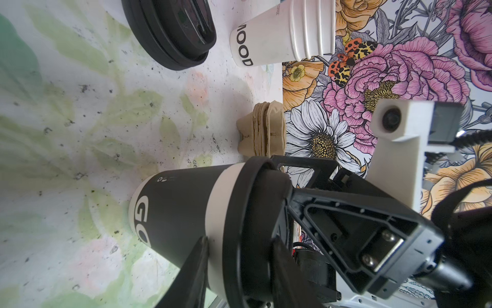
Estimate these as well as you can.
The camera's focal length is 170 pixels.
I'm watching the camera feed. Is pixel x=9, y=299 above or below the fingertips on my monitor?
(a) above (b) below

b

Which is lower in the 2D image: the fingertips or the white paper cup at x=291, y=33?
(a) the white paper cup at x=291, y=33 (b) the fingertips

b

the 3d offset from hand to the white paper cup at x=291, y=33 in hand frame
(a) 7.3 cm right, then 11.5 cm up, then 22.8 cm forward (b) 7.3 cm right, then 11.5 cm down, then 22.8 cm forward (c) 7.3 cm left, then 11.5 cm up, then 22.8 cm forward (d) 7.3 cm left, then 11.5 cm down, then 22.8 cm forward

a

